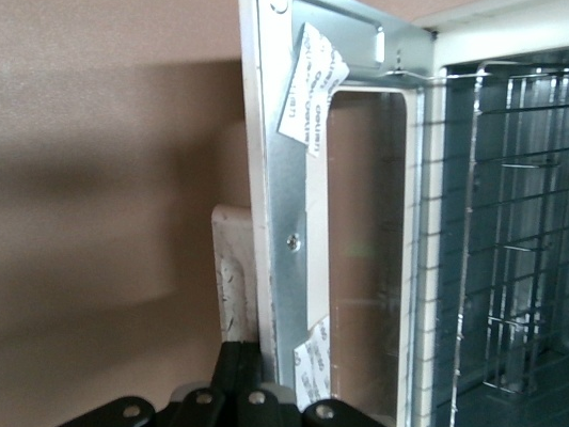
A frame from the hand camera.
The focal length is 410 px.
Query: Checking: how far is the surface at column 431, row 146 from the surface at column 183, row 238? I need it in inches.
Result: 6.1 in
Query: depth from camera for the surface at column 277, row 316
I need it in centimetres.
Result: 13.6 cm
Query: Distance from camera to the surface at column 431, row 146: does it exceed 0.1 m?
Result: Yes
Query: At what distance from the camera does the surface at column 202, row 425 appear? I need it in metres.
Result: 0.095 m
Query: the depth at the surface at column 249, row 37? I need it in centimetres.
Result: 12.2 cm
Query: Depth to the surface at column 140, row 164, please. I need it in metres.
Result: 0.213 m
